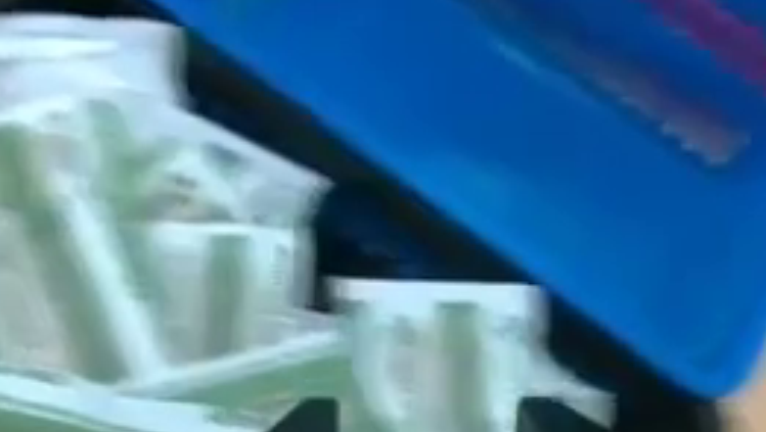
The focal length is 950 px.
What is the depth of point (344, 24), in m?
0.258
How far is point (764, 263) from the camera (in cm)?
19.0
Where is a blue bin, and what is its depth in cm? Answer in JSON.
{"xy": [526, 33], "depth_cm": 26.5}
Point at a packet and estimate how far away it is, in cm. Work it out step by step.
Position in the image: (30, 57)
Edges: (66, 16), (66, 95)
Size in pixels = 95 - 16 = 79 px
Real size ~ 1.4 cm
Distance from the camera = focal length * real size / size in pixels = 950 * 1.4 / 79 = 16.8 cm
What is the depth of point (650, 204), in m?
0.251
